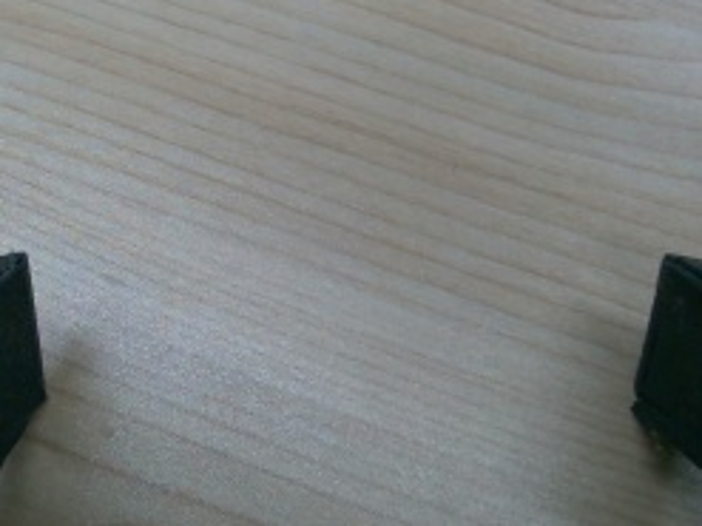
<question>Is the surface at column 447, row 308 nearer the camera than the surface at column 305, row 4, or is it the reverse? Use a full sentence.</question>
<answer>Out of the surface at column 447, row 308 and the surface at column 305, row 4, closest to the camera is the surface at column 447, row 308.</answer>
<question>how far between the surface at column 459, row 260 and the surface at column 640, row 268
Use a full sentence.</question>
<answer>The straight-line distance between the surface at column 459, row 260 and the surface at column 640, row 268 is 3.1 centimeters.</answer>
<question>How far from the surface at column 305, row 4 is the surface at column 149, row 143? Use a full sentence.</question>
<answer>In the real scene, the surface at column 149, row 143 and the surface at column 305, row 4 are separated by 4.6 centimeters, point to point.</answer>
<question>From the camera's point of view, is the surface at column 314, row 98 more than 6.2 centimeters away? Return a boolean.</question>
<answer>true</answer>
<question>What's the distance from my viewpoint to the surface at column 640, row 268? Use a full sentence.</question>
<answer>In this image, the depth of the surface at column 640, row 268 is roughly 11.0 centimeters.</answer>
